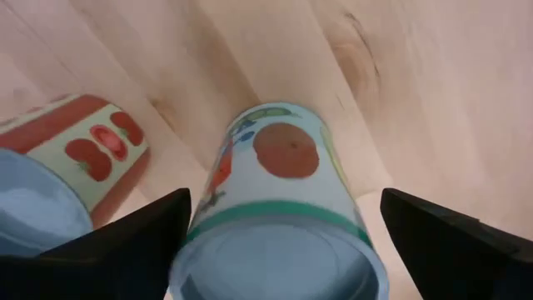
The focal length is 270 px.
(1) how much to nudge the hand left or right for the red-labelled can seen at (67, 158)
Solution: Roughly 8.6 centimeters to the left for the red-labelled can seen at (67, 158).
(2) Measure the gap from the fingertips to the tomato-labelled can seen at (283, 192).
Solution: About 3.1 centimeters.
